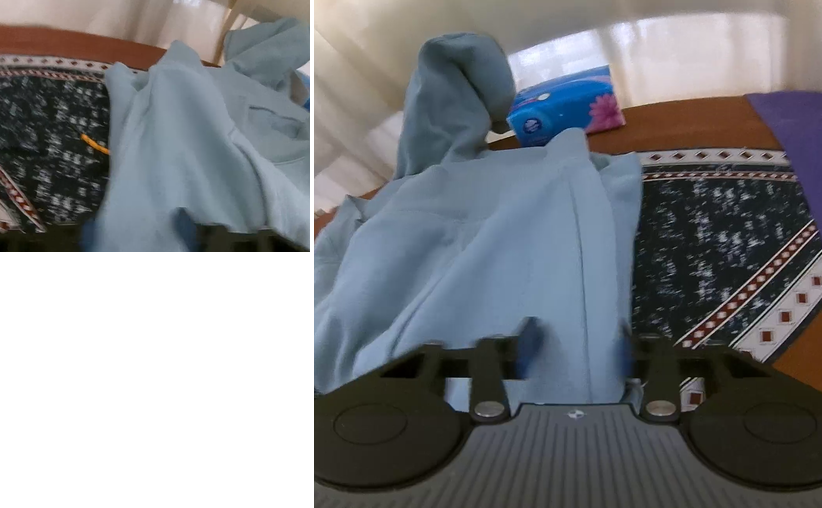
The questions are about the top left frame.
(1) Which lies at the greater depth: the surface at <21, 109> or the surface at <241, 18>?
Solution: The surface at <241, 18> lies farther out.
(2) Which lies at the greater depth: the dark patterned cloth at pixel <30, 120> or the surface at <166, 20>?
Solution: The surface at <166, 20> lies farther out.
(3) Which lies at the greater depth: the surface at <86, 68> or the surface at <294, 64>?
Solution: The surface at <294, 64> lies farther out.
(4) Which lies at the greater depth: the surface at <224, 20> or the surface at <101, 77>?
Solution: The surface at <224, 20> lies farther out.
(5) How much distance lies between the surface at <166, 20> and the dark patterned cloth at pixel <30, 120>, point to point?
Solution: Best guess: 12.9 inches.
